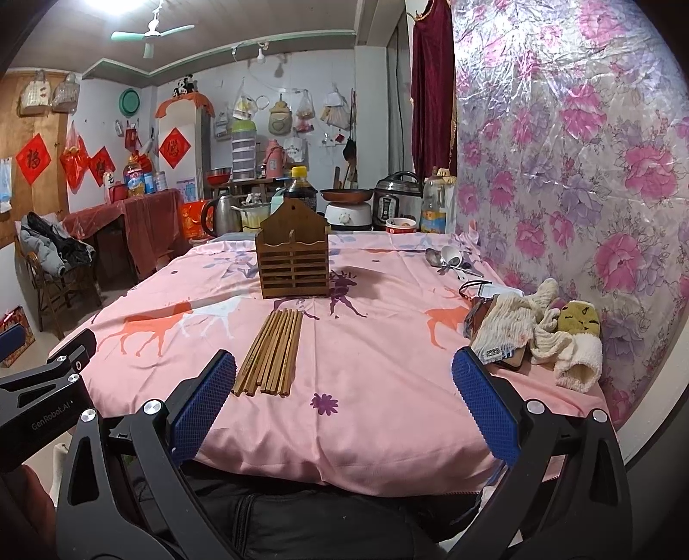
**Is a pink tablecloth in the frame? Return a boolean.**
True

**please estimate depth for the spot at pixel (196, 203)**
81.3 in.

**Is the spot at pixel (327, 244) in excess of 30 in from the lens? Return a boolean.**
False

